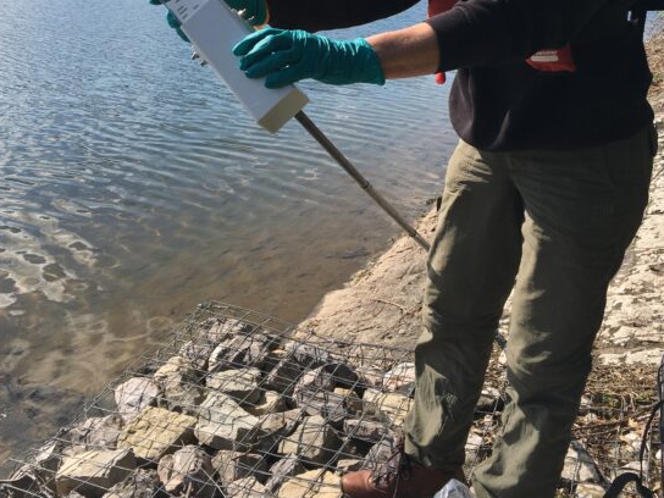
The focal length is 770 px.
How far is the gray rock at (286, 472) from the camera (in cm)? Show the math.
Opposite edges: (266, 490), (301, 462)
Physical span ≈ 17.9 cm
Span in pixels = sqrt((301 - 266)^2 + (490 - 462)^2) = 45 px
Depth = focal length * physical span / span in pixels = 770 * 17.9 / 45 = 306.3 cm
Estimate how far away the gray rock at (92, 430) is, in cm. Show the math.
Opposite edges: (70, 433), (121, 430)
Physical span ≈ 24.3 cm
Span in pixels = sqrt((121 - 70)^2 + (433 - 430)^2) = 51 px
Depth = focal length * physical span / span in pixels = 770 * 24.3 / 51 = 366.9 cm
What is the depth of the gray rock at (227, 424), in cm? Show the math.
Opposite edges: (195, 425), (261, 425)
Physical span ≈ 28.8 cm
Span in pixels = 261 - 195 = 66 px
Depth = focal length * physical span / span in pixels = 770 * 28.8 / 66 = 336.0 cm
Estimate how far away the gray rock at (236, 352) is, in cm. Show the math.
Opposite edges: (210, 354), (271, 349)
Physical span ≈ 32.4 cm
Span in pixels = sqrt((271 - 210)^2 + (354 - 349)^2) = 61 px
Depth = focal length * physical span / span in pixels = 770 * 32.4 / 61 = 409.0 cm
